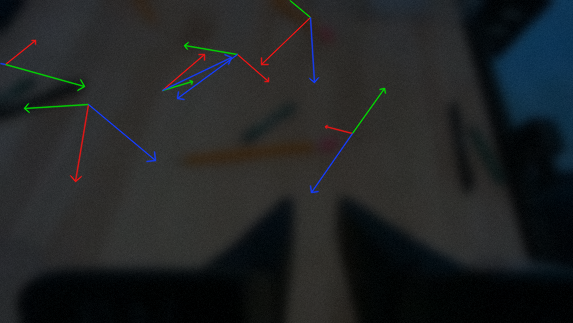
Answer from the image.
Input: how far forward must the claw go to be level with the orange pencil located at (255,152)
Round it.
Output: 25 centimeters
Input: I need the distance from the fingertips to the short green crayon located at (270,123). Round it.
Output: 29 centimeters
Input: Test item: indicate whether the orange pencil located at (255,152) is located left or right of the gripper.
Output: left
